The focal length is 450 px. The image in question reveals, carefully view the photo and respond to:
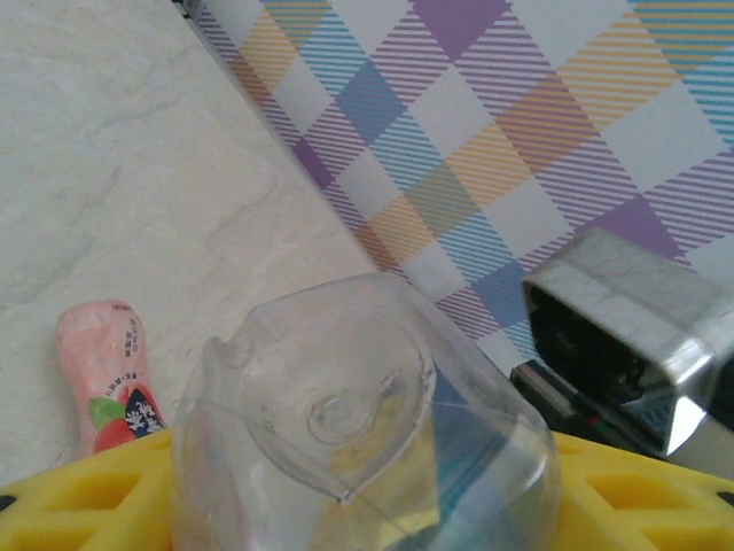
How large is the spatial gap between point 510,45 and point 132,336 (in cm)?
51.3

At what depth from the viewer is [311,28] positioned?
2.133 feet

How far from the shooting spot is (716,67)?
17.32 inches

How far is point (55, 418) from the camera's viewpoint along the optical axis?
373 mm

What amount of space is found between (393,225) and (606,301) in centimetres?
63.4

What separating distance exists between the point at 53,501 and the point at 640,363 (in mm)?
105

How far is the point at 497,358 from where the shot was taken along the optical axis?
0.734 metres

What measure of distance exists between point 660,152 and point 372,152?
373 mm

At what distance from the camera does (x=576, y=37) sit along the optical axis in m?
0.489

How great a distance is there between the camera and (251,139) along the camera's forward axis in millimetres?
649

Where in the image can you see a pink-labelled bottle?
(115, 373)

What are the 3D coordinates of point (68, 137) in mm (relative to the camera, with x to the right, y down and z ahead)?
(-315, -151, 480)

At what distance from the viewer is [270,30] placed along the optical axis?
0.687 metres

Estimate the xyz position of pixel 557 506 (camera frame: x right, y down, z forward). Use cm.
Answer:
(3.0, 3.5, 6.7)

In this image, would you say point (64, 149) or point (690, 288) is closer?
point (690, 288)

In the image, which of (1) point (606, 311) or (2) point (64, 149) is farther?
(2) point (64, 149)

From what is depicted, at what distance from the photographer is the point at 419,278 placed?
71.0cm

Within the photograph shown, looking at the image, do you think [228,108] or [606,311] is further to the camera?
[228,108]
